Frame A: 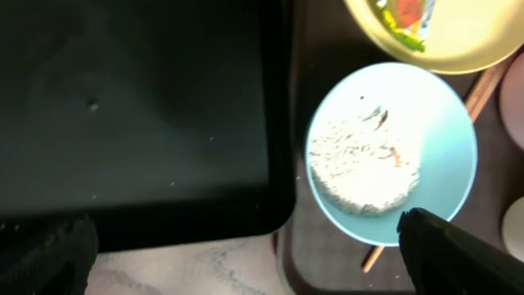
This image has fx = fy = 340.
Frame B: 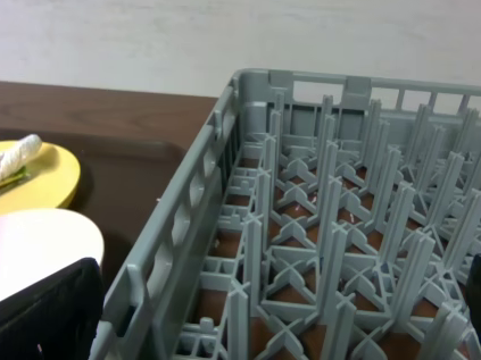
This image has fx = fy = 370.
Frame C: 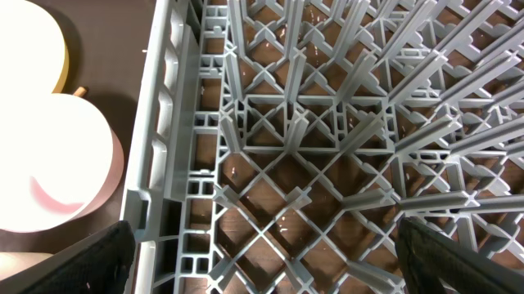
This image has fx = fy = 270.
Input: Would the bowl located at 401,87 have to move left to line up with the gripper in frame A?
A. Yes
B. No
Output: A.
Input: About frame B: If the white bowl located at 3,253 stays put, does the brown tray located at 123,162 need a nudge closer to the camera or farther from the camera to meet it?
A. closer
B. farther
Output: A.
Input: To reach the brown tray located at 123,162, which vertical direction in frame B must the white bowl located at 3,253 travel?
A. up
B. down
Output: A.
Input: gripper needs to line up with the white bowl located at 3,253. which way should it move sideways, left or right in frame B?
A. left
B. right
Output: A.
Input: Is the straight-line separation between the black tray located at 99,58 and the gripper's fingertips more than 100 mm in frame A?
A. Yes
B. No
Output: A.
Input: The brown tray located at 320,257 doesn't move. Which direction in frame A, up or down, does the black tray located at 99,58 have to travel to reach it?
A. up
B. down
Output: B.
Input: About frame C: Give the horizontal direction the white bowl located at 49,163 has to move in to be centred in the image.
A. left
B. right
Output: B.
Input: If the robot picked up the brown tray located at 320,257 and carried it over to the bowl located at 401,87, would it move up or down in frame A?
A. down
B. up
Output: B.
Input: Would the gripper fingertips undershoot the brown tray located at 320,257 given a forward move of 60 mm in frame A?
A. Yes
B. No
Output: A.
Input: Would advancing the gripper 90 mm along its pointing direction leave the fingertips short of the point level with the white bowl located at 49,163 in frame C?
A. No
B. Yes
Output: B.
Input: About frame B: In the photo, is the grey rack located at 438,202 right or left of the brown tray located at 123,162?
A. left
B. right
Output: B.
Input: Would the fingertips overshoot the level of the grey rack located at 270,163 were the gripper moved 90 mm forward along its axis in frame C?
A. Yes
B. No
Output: B.
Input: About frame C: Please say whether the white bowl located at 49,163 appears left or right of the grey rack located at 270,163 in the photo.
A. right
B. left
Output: B.
